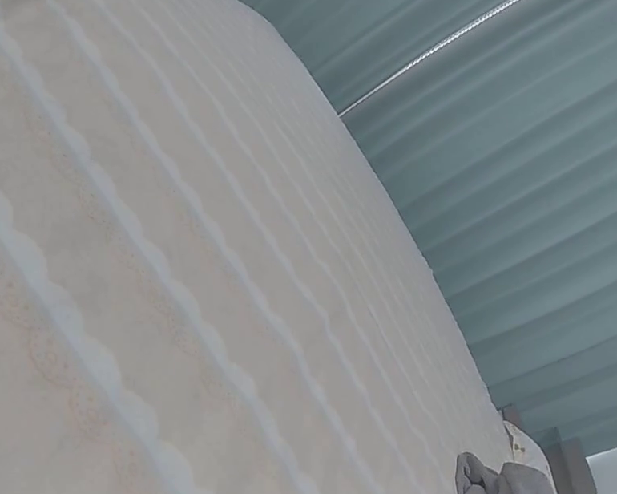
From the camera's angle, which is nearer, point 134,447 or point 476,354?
point 134,447

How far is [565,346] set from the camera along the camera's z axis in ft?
5.04

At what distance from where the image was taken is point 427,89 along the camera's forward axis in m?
1.50

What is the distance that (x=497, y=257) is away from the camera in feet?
5.08

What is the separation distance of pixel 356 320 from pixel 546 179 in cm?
131.2

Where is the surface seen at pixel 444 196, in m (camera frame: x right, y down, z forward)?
(0.490, -0.193, 1.559)

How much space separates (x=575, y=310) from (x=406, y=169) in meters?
0.81

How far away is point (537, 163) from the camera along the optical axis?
1.46 m

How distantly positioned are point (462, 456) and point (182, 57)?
2.134ft

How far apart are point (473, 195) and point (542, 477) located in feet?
3.76

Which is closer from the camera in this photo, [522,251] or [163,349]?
[163,349]

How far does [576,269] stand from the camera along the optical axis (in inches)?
58.04

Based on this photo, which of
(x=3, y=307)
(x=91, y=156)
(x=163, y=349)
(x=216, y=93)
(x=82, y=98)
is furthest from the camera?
(x=216, y=93)

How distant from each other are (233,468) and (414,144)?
4.938ft

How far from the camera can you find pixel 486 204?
152.6 cm

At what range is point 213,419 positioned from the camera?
19.7 cm

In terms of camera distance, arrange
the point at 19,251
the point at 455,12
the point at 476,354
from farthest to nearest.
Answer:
the point at 476,354, the point at 455,12, the point at 19,251

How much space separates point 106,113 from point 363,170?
89.1 centimetres

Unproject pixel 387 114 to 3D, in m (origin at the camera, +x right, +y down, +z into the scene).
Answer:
(0.290, -0.478, 1.554)

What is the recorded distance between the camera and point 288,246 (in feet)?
1.30

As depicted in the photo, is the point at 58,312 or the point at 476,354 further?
the point at 476,354

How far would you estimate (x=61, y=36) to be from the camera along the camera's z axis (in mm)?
272

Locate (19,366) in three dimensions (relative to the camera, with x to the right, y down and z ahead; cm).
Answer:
(-10.6, 4.0, 12.5)
